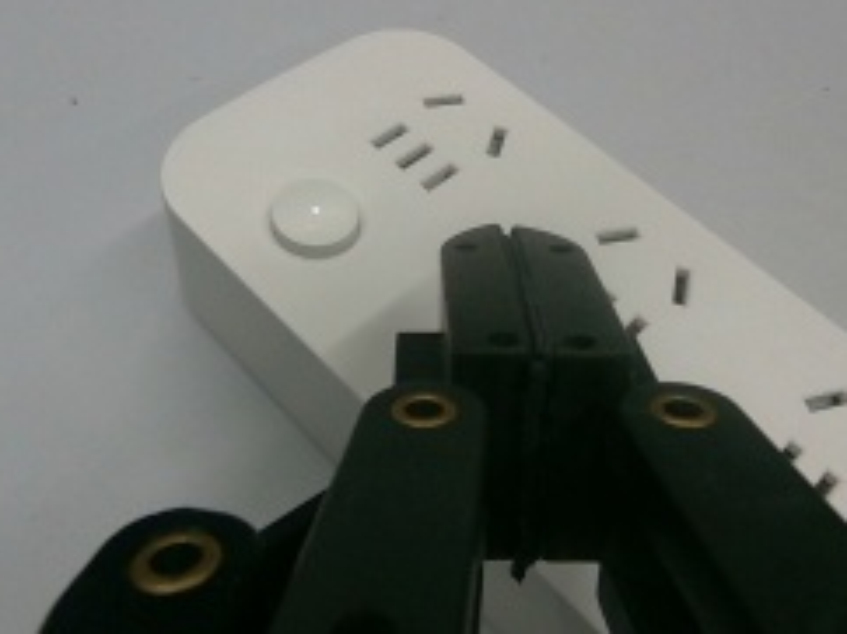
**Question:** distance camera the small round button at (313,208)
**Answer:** 12.5 cm

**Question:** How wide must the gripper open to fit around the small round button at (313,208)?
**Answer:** 1.4 cm

